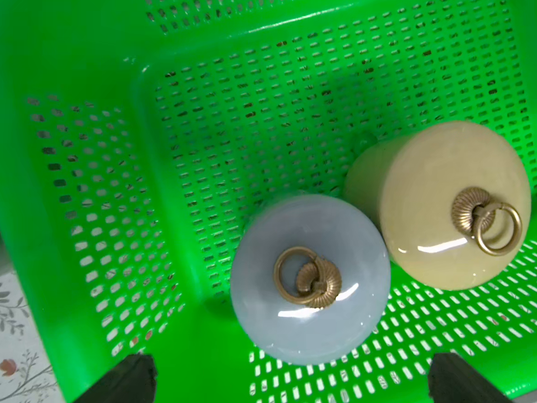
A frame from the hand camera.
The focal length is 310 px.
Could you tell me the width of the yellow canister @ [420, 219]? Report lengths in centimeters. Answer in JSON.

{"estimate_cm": 8.0}

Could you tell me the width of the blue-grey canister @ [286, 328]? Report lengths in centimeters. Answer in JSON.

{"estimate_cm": 7.4}

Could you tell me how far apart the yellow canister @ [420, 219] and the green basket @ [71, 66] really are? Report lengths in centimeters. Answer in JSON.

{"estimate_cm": 19.0}

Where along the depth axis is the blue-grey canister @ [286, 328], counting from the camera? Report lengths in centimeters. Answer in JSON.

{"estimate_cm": 14.1}

